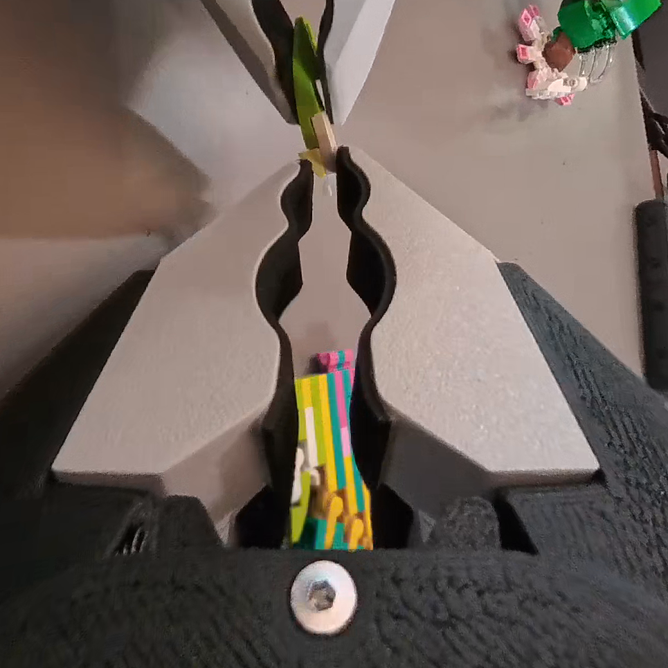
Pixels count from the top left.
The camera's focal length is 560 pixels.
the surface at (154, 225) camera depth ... 14.4cm
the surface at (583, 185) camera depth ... 33.2cm
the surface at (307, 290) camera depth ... 17.9cm
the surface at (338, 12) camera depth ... 11.1cm
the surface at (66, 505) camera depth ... 6.7cm
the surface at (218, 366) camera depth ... 8.0cm
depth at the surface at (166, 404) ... 7.6cm
